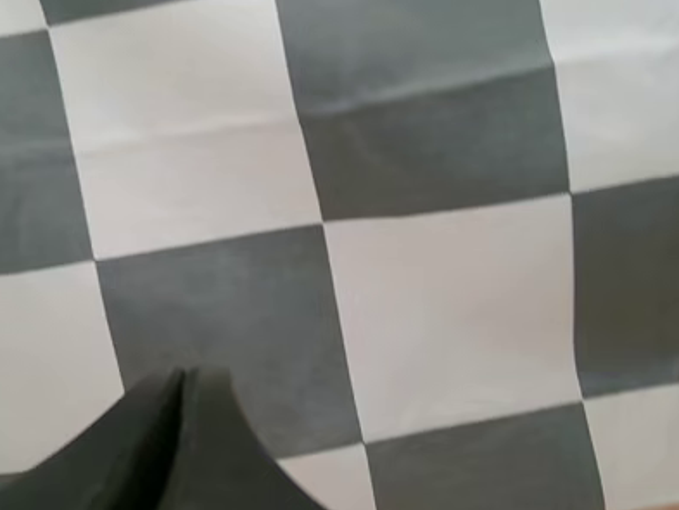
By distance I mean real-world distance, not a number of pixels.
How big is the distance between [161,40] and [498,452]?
1.160 ft

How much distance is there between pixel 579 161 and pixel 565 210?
30 millimetres

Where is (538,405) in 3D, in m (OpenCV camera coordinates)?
(0.134, 0.103, 0.473)

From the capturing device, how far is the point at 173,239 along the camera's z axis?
436 millimetres

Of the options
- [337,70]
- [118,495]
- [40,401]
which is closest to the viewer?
[118,495]

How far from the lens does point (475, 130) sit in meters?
0.42

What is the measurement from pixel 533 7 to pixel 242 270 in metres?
0.24

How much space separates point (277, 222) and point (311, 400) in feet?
0.41

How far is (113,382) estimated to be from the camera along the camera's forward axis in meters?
0.45

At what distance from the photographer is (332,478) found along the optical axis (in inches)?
18.42

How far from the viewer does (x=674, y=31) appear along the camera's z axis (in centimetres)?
41.8

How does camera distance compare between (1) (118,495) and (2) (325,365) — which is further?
(2) (325,365)

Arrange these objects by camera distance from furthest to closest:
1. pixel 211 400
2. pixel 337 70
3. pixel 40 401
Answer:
pixel 40 401, pixel 337 70, pixel 211 400

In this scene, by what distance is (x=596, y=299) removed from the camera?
0.46m

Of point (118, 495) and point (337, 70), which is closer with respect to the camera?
point (118, 495)

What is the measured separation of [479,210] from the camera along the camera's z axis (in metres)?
0.43

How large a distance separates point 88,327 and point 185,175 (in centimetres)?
12.3

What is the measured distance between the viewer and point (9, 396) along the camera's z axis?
0.45m

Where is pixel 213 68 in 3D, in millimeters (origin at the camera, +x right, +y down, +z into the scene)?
(-79, -117, 415)

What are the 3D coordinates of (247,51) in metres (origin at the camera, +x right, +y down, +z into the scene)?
(-0.057, -0.126, 0.413)

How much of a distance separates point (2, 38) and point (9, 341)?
0.20 m

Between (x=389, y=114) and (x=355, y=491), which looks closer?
(x=389, y=114)

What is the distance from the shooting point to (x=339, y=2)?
41.1 centimetres
